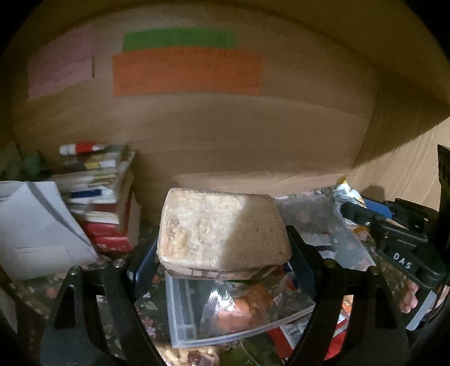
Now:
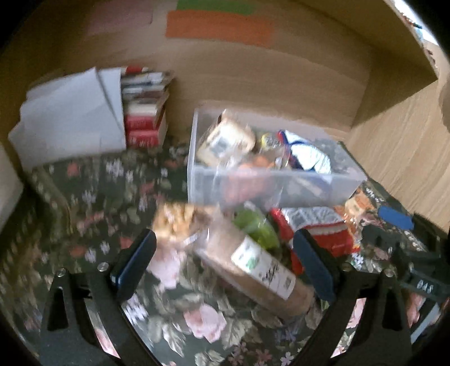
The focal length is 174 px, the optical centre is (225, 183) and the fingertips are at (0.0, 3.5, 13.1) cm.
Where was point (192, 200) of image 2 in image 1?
[183, 347]
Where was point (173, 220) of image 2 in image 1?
[171, 365]
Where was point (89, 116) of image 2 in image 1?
[43, 234]
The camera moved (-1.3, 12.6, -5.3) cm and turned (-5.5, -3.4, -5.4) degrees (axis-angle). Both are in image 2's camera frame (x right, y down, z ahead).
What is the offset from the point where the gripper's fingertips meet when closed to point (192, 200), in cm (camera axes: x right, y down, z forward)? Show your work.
Match in image 1: (183, 347)
Lens distortion: too large to triangulate
Depth by eye ~ 18.2 cm
Right of the camera = (x - centre x) * depth / focal length = (192 - 225) * 18.2 / 174 = -3.5 cm
Down from the camera = (y - centre y) * depth / focal length = (200 - 183) * 18.2 / 174 = 1.8 cm
Offset = (right, down, depth) - fingertips = (-3.5, 1.8, 18.2) - (0.0, 3.5, 13.1) = (-3.5, -1.7, 5.1) cm
Is that point where the fingertips would close? no
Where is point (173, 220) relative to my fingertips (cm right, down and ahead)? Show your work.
Match in image 1: (171, 365)
Lens distortion: too large to triangulate
Depth by eye ~ 16.1 cm
Right of the camera ~ -5.0 cm
Down from the camera ~ 3.6 cm
Offset = (right, down, depth) - fingertips = (-5.0, 3.6, 16.1) - (0.0, 3.5, 13.1) = (-5.0, 0.1, 3.0) cm
Is that point where the fingertips would close? no
